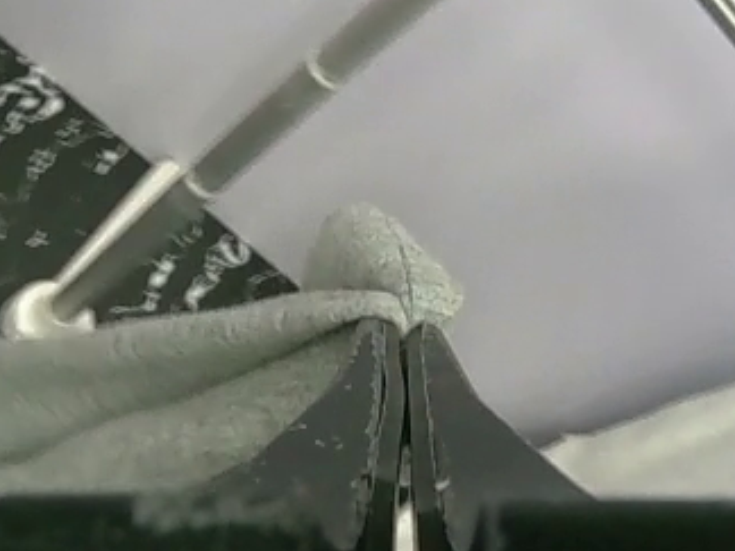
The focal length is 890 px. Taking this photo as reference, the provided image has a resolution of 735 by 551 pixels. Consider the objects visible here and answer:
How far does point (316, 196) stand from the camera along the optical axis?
29.54 inches

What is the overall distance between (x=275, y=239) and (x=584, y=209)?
29.0cm

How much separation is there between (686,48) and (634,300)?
0.746 feet

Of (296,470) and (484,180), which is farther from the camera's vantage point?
(484,180)

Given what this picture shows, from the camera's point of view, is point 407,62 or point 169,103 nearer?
point 407,62

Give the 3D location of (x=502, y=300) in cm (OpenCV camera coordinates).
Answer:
(11.5, 2.0, 75.1)

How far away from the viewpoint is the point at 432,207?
708 millimetres

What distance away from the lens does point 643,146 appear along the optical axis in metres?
0.59

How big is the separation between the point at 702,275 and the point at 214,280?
16.03 inches

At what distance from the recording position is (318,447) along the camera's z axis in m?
0.09

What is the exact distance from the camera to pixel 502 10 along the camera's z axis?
22.21 inches

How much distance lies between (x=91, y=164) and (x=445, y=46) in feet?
1.10

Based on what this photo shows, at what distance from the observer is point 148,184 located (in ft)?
2.53

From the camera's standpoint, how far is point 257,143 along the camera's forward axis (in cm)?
45.9

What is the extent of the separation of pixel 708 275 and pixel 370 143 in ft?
0.90

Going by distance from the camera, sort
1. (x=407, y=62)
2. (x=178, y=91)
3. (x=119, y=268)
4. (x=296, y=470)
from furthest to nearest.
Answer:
(x=178, y=91)
(x=407, y=62)
(x=119, y=268)
(x=296, y=470)

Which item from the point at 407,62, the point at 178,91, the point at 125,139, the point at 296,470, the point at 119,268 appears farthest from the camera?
the point at 125,139

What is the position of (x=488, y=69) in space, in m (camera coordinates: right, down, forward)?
(0.083, -0.142, 0.599)

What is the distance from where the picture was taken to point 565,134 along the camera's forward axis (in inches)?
24.10

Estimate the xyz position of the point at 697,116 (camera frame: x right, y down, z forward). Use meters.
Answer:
(0.215, -0.104, 0.564)

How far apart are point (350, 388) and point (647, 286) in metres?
0.61

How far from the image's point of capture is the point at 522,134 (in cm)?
62.6

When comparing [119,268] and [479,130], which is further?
[479,130]
